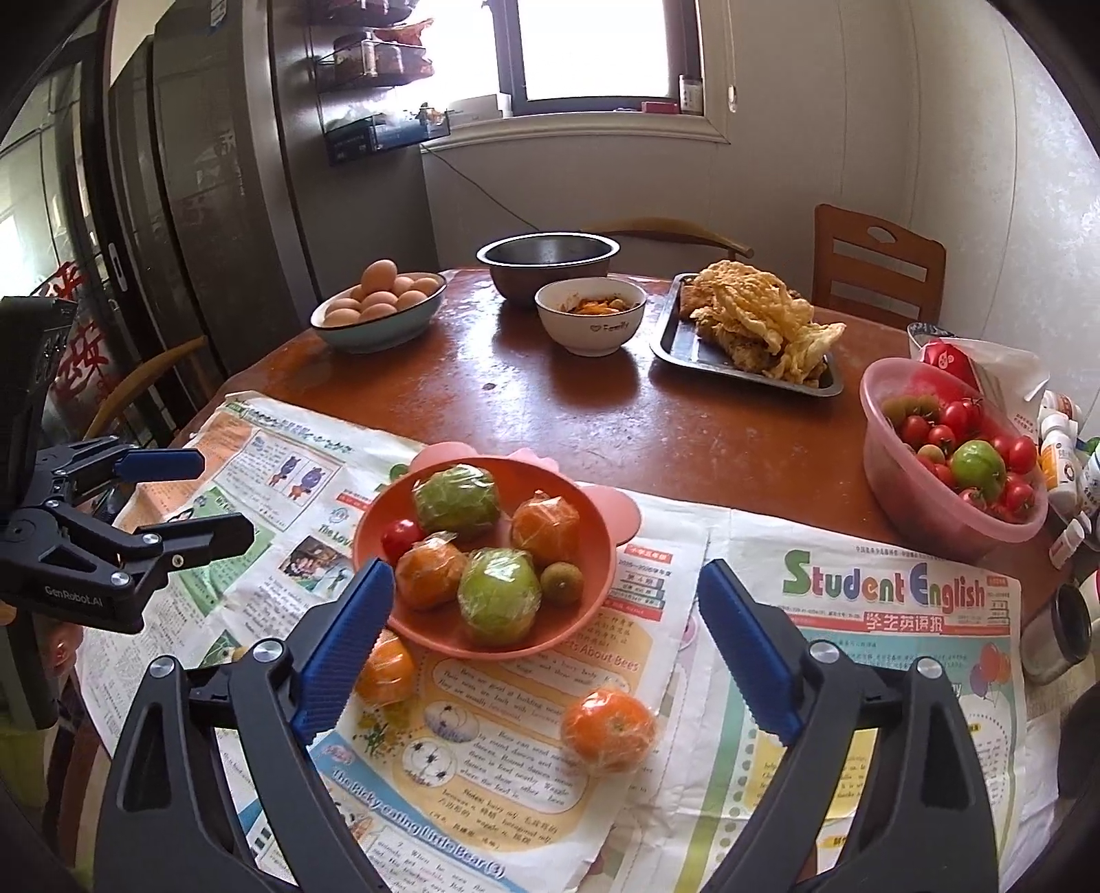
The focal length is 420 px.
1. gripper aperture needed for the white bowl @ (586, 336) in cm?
10.1
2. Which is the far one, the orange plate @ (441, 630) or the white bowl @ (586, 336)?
white bowl
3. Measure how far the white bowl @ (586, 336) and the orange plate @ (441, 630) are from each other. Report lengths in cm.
29.5
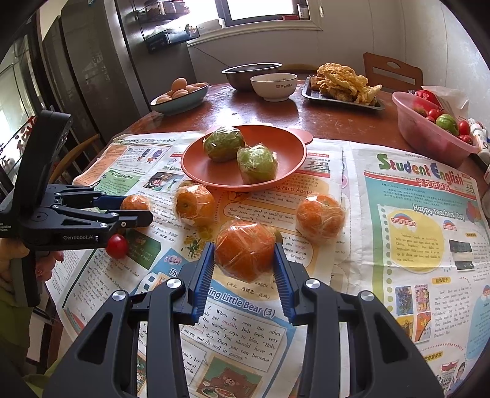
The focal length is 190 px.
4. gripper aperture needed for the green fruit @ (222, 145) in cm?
5.1
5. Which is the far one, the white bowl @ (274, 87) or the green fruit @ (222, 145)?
white bowl
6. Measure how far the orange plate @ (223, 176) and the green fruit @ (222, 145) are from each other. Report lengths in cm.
3.8
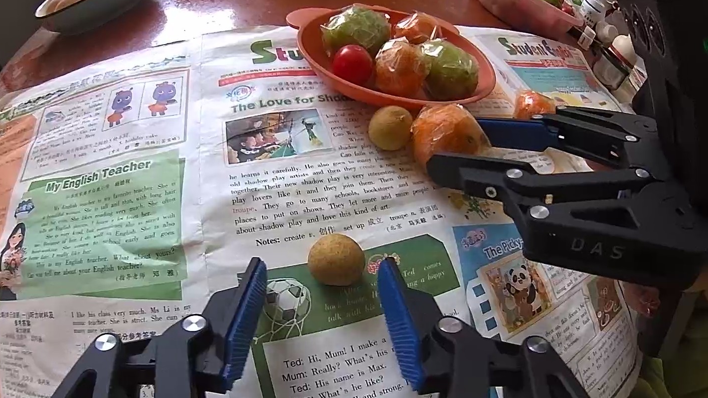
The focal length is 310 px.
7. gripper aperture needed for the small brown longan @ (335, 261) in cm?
2.4
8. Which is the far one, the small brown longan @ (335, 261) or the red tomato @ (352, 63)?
red tomato
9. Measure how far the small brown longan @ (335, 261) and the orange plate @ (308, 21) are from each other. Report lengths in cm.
18.5
